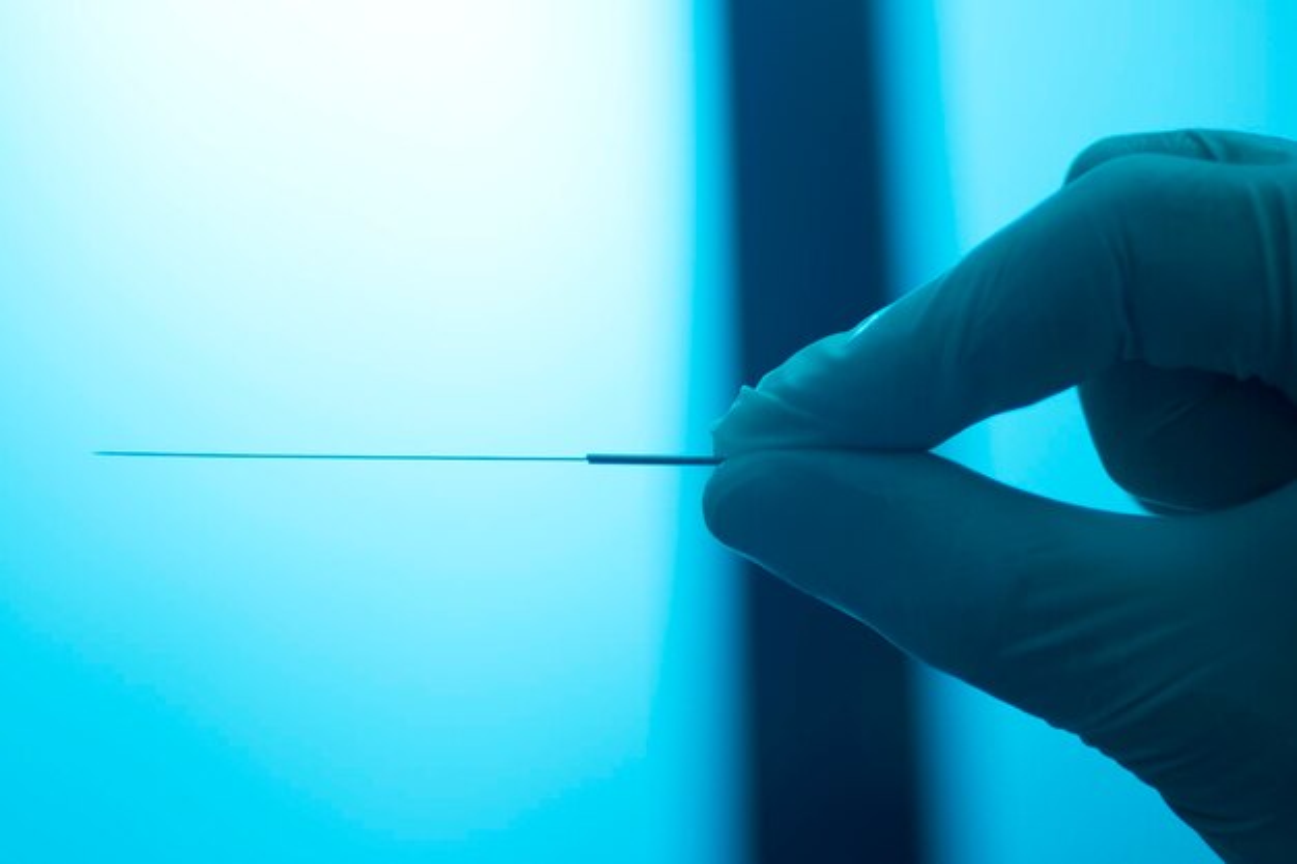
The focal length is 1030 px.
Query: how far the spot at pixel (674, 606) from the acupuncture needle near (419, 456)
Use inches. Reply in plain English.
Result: The acupuncture needle near (419, 456) lies at a distance from the spot at pixel (674, 606) of about 1.6 inches.
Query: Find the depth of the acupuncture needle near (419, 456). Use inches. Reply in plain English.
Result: The distance from the camera to the acupuncture needle near (419, 456) comes out to 4.2 inches.
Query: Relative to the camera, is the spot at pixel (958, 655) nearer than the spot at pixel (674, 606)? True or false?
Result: true
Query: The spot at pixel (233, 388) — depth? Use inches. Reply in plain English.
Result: The distance from the camera to the spot at pixel (233, 388) is 4.7 inches.
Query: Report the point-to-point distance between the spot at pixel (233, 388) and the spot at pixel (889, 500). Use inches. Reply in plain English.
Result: From the spot at pixel (233, 388) to the spot at pixel (889, 500) it is 3.0 inches.
